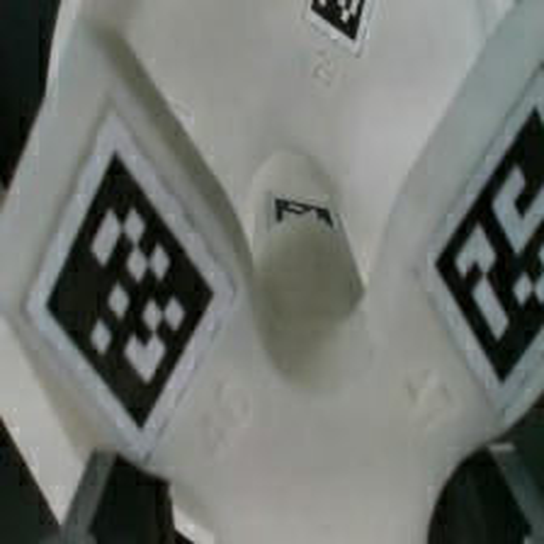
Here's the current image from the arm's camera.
Along the camera's viewing axis, the surface at (302, 49) is 15.9 cm out.
The surface at (438, 346) appears at a camera distance of 6.3 cm.
The direct distance between the surface at (236, 49) and the surface at (280, 452) works out to 11.7 cm.
